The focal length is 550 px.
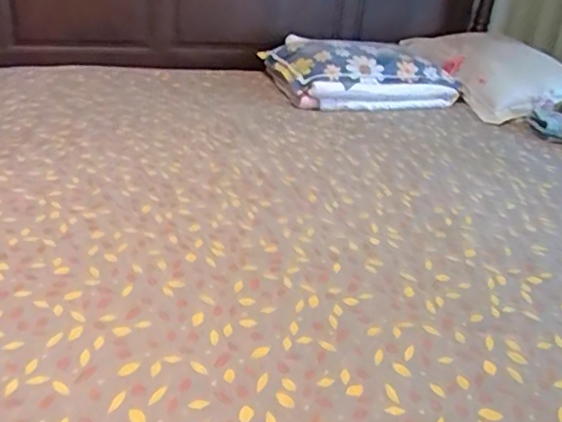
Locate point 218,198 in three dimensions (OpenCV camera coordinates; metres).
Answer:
(-0.132, -0.027, 1.158)

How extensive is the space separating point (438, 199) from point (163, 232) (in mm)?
626

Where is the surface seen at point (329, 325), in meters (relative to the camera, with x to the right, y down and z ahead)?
(0.074, 0.173, 0.834)

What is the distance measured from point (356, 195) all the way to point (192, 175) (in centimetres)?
36.4

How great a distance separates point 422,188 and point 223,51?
39.79 inches

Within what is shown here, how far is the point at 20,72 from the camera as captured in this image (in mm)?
1637

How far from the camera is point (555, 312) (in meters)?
0.906

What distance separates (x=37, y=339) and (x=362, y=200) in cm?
71.9

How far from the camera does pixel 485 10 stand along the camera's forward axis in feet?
6.853

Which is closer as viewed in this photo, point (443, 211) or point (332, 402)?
point (332, 402)

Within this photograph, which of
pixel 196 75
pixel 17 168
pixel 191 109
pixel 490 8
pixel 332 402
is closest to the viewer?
pixel 332 402

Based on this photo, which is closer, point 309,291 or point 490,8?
point 309,291

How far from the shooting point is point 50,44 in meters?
1.725

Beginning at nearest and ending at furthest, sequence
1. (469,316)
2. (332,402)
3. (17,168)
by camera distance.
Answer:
(332,402) → (469,316) → (17,168)

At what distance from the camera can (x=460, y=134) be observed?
1653 millimetres

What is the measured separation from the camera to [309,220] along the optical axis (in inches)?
44.37

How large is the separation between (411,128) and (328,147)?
1.105ft

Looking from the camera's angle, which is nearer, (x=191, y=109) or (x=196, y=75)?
(x=191, y=109)

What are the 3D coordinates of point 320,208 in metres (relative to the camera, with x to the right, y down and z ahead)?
(0.083, -0.005, 1.170)

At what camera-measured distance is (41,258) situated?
88.1cm

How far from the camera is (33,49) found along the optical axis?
1.698m

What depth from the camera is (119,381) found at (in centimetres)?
68.1

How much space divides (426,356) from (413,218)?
415 mm
